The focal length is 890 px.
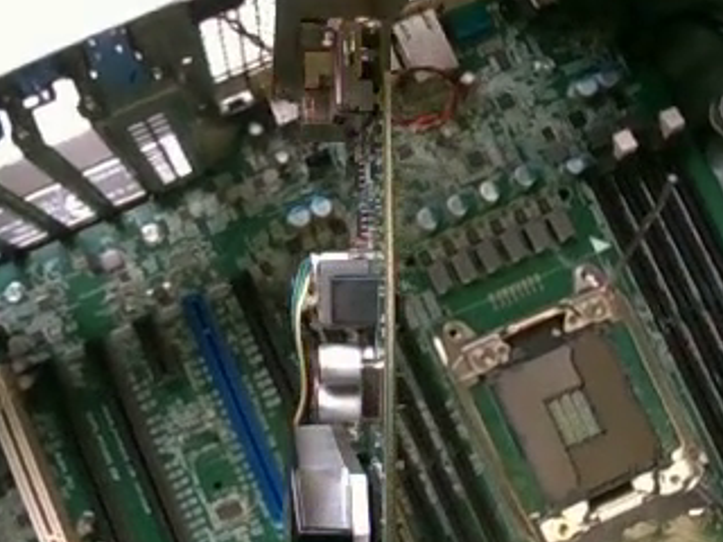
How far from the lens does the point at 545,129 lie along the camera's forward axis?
14.22 inches

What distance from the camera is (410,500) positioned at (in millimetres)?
338

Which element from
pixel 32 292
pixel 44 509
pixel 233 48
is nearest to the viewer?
pixel 233 48

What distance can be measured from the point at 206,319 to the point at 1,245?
81 mm

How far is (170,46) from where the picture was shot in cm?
25.5

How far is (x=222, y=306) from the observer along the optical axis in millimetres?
344

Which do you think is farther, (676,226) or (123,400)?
(676,226)

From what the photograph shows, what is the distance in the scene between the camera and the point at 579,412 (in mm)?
350

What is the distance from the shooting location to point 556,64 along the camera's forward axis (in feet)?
1.198

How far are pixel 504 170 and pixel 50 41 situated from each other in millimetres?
206

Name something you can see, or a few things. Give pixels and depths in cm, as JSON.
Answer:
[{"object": "bare processor socket", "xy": [572, 418], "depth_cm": 34.9}, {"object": "motherboard", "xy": [220, 488], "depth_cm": 33.6}]

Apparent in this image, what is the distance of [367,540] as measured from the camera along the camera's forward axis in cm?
12.8

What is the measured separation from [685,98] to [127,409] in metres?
0.249

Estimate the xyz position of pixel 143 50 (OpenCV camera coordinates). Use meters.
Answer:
(-0.060, -0.060, 0.238)

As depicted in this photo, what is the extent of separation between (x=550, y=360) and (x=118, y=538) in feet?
0.576

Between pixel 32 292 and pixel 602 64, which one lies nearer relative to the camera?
pixel 32 292

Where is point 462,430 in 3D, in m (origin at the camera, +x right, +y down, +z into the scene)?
(0.037, 0.060, 0.345)

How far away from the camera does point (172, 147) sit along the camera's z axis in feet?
0.959
